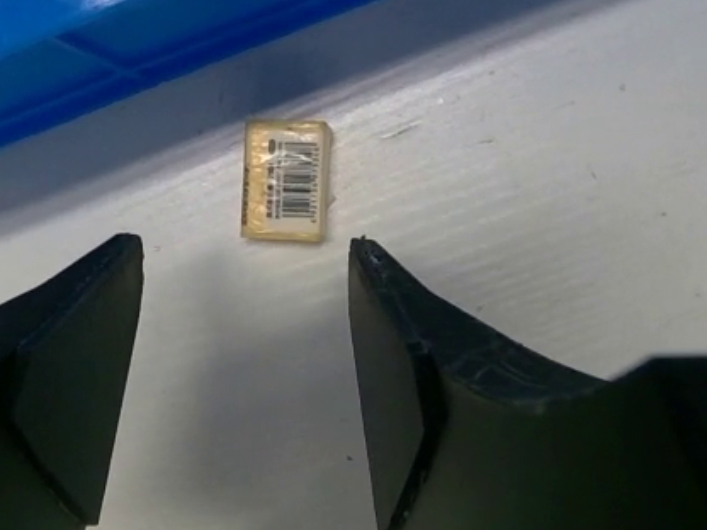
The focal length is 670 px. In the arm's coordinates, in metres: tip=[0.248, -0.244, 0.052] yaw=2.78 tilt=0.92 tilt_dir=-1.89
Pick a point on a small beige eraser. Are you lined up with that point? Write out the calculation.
Small beige eraser: at (288, 153)
Where the gripper would land if lowered vertically: (253, 243)
Gap right in the image ≈ 0.009 m
Gap up in the image ≈ 0.024 m
Image right, in the arm's axes = (cos(yaw), sin(yaw)) = (cos(2.78), sin(2.78)) = (-0.935, 0.354)
Image up, in the arm's axes = (-sin(yaw), cos(yaw)) = (-0.354, -0.935)
Move = gap right × image right + gap up × image up = 0.009 × (-0.935, 0.354) + 0.024 × (-0.354, -0.935) = (-0.017, -0.019) m
New position = tip + move = (0.248, -0.244) + (-0.017, -0.019) = (0.231, -0.263) m
Distance to move = √((-0.017)² + (-0.019)²) = 0.025 m
Lined up (within 0.02 m)? 0.025 ≥ 0.02, so no
